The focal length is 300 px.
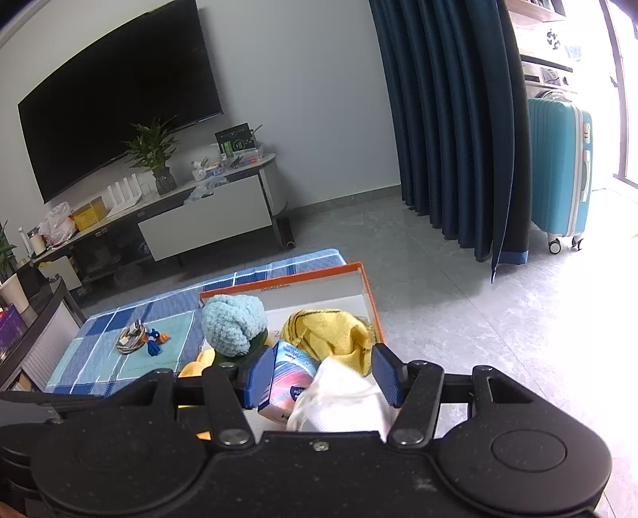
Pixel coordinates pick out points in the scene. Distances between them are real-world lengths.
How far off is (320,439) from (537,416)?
5.4 cm

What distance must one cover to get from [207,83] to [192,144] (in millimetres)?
349

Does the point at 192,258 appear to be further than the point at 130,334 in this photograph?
Yes

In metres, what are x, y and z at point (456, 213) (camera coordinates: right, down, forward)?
(0.560, -0.275, 1.124)

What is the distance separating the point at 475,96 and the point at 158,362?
105.8 centimetres

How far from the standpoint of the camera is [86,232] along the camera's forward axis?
1.234 m

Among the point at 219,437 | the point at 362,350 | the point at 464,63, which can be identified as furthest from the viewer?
the point at 464,63

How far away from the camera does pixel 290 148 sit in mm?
1518

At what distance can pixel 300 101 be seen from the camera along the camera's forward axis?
137.9 cm

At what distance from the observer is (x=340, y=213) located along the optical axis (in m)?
1.688

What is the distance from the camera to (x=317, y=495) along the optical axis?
0.041 m

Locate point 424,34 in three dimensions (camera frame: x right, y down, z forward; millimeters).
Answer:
(406, -971, 823)

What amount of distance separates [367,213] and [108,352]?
1451 mm

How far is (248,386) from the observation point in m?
0.093

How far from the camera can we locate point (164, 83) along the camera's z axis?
113.3 cm

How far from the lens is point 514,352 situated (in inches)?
26.22

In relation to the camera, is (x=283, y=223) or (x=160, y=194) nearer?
(x=160, y=194)

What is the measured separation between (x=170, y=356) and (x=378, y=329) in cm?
28.7

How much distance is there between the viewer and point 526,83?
0.978 m

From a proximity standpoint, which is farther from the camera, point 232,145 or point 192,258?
point 192,258

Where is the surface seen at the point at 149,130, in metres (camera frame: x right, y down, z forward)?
(-0.839, -0.731, 1.143)

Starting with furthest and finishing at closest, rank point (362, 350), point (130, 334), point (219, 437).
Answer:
point (130, 334) > point (362, 350) > point (219, 437)

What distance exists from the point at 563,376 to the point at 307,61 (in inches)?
67.91
